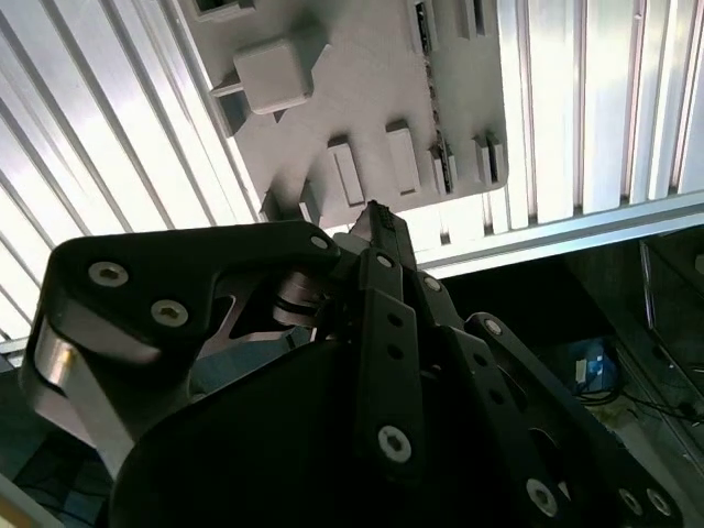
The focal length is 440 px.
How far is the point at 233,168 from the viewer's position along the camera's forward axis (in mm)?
364

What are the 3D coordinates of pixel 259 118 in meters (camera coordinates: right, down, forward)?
(-0.070, -0.109, 0.334)

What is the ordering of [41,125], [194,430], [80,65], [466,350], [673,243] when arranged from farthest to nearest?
[673,243] > [41,125] > [80,65] > [466,350] > [194,430]

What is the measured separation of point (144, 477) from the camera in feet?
0.182

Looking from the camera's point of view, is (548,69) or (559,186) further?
(559,186)

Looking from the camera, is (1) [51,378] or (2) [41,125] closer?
(1) [51,378]

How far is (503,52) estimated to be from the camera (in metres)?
0.314

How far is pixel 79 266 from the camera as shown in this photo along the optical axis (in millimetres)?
76

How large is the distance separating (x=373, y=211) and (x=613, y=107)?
28.5 cm

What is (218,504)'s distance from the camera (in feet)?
0.186

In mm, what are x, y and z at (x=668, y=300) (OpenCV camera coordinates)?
(1000, 127, 1356)

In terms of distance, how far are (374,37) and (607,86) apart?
18.0 cm

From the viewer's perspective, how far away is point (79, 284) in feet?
0.240

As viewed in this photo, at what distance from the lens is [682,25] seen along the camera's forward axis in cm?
30.3

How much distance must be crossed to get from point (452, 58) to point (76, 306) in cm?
30.7

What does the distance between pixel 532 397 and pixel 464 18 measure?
0.884 feet

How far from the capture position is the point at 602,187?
370 millimetres

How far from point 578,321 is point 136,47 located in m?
1.130

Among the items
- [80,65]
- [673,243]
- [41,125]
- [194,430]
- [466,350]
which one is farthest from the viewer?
[673,243]

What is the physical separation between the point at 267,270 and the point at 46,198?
371 millimetres

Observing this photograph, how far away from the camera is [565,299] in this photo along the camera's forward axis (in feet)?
3.868

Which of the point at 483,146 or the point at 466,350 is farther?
the point at 483,146

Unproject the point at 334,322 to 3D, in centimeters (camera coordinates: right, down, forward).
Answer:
(-0.4, 1.5, 10.8)
